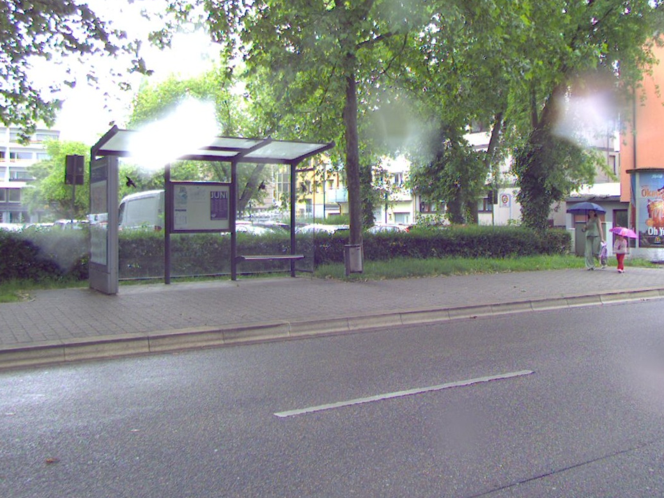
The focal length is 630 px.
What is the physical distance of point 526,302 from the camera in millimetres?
11506

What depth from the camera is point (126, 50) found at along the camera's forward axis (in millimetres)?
13041

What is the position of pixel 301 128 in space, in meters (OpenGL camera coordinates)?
(-0.91, 3.40, -18.28)

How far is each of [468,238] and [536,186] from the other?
3.70 metres

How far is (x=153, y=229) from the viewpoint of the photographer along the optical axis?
47.7 feet

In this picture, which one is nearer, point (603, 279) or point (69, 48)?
point (69, 48)

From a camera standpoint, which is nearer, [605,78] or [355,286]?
[355,286]

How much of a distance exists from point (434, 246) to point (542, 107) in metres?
6.15

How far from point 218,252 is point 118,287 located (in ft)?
15.9

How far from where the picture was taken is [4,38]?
14649 mm

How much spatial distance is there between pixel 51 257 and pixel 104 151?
9.18ft

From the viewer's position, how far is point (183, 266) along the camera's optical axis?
1496 cm

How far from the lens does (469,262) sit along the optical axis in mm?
16068

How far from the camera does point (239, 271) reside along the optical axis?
1443cm

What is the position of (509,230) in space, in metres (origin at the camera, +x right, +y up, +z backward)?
(5.78, 0.62, -21.09)

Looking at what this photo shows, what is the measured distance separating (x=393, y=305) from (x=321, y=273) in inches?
163

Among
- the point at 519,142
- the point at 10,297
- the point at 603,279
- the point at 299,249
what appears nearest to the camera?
the point at 10,297

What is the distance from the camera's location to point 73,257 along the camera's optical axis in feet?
44.0

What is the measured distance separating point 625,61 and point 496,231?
19.9 feet

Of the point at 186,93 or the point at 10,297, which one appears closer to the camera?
the point at 10,297

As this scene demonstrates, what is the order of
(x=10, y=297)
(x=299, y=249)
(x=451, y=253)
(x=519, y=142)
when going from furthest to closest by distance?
(x=519, y=142) > (x=451, y=253) > (x=299, y=249) > (x=10, y=297)

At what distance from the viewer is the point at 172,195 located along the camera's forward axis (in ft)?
41.6

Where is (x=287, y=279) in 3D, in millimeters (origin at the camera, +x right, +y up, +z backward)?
(-893, -572, -12651)
